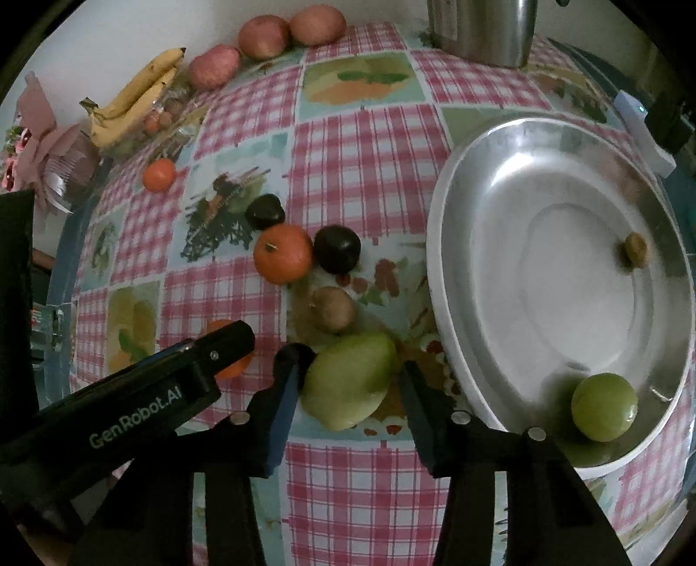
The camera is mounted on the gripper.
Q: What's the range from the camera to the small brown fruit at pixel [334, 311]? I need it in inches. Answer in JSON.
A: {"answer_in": 5.2}
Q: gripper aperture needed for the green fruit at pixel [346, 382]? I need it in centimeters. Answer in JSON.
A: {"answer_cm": 3.6}
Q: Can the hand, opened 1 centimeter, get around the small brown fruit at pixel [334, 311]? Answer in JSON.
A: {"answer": false}
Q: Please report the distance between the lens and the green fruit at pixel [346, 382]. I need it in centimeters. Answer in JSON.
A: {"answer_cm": 11.2}
